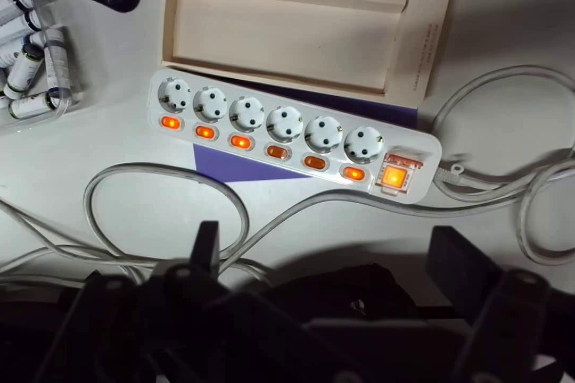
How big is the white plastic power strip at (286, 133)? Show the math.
True span ≈ 31.2 cm
Edges: (149, 97), (434, 173)
Apparent span = √((434 - 149)² + (173 - 97)²) = 295 px
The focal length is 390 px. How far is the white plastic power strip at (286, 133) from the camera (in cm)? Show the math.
Distance from the camera = focal length · true span / apparent span = 390 · 31.2 / 295 = 41.2 cm
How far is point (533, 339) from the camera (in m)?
0.084
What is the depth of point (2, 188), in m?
0.553
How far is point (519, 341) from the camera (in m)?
0.083
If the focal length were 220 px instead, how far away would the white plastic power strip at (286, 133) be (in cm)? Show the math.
Distance from the camera = focal length · true span / apparent span = 220 · 31.2 / 295 = 23.3 cm
